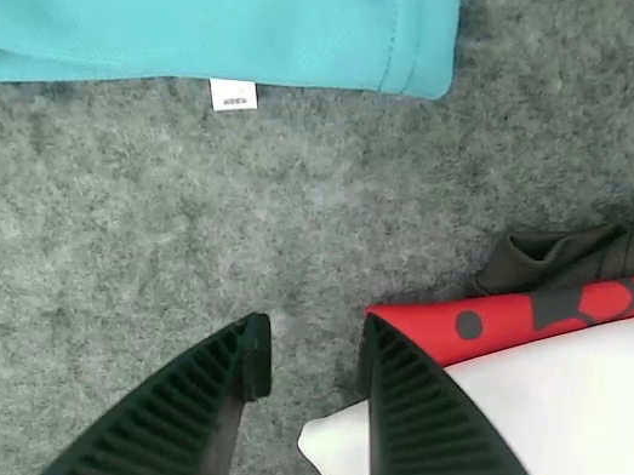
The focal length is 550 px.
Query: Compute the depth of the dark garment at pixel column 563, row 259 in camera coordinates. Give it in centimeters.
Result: Depth: 18.5 cm.
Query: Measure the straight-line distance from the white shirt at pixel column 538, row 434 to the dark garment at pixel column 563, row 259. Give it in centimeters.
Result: Around 5.7 cm, point to point.
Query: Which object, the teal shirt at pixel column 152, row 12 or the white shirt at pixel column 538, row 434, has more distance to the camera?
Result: It would be the white shirt.
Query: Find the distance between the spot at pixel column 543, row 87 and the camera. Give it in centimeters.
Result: I'd estimate 18.1 cm.
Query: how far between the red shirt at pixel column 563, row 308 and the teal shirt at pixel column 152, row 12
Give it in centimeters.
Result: Estimated: 14.9 cm.
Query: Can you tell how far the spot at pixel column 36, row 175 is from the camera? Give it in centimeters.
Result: Around 17.9 cm.
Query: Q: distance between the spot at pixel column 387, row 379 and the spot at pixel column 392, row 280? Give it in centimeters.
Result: Approximately 9.0 cm.
